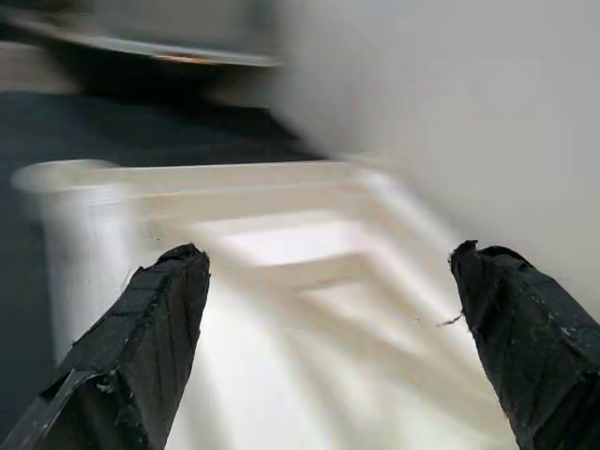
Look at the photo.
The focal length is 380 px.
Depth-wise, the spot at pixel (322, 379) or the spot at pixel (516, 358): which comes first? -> The spot at pixel (516, 358).
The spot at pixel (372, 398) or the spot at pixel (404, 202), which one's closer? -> The spot at pixel (372, 398).
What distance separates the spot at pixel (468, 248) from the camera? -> Around 4.0 inches.
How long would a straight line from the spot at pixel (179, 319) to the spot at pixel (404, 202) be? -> Around 14.6 inches.
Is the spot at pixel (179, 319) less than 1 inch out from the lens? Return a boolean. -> False
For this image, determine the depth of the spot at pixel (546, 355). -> Around 2.7 inches.
